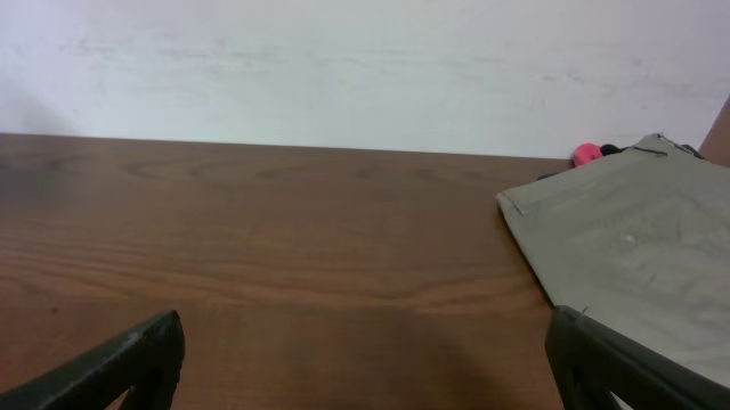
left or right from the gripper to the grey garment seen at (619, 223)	Right.
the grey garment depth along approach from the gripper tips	273 millimeters.
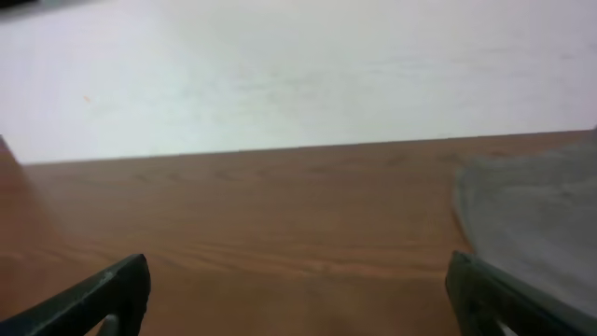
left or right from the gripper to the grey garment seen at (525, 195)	Right.
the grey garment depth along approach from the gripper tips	267 millimeters.
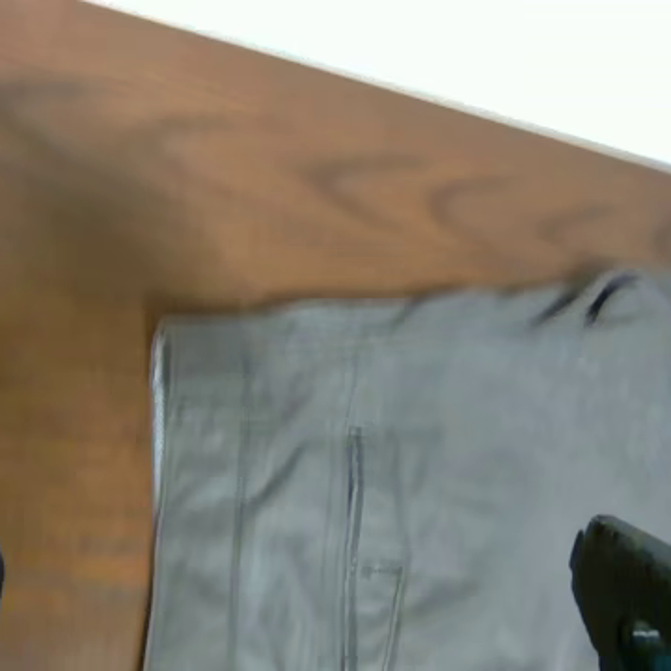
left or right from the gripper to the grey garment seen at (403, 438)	Right.
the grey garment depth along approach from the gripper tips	224 millimeters.
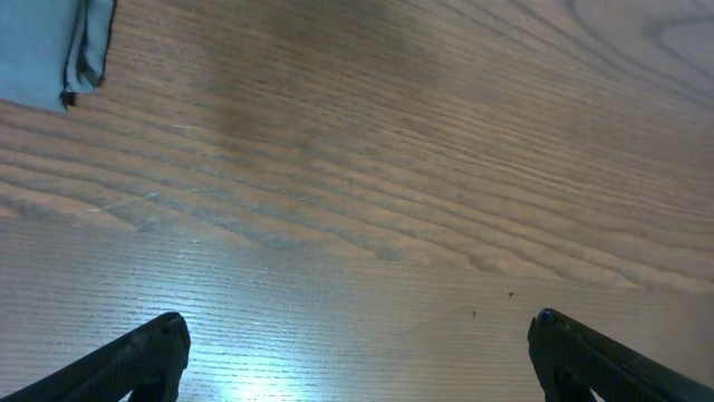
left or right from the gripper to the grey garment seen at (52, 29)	Left.
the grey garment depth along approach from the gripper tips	146 millimeters.
